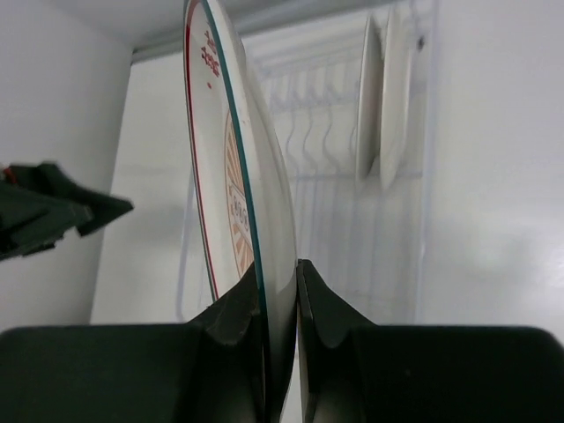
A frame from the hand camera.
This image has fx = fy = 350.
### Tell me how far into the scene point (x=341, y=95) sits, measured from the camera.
It's about 49.3 cm away.

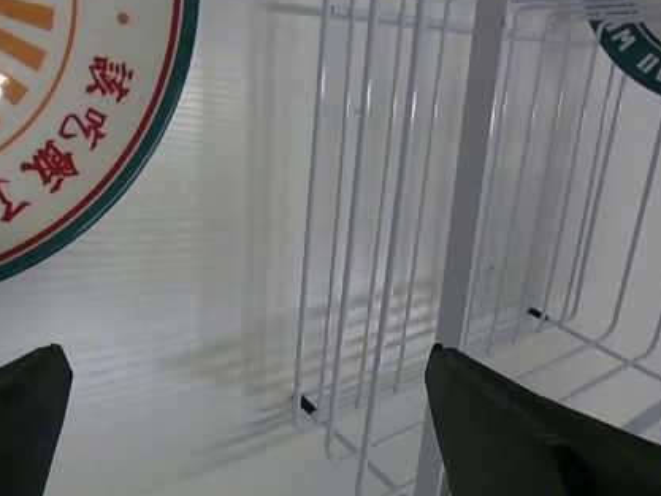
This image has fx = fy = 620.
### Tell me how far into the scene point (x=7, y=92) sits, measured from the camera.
It's about 19.4 cm away.

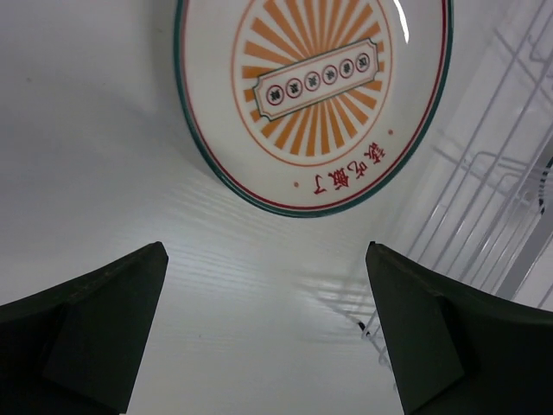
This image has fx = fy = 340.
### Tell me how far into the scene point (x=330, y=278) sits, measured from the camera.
It's about 30.5 cm away.

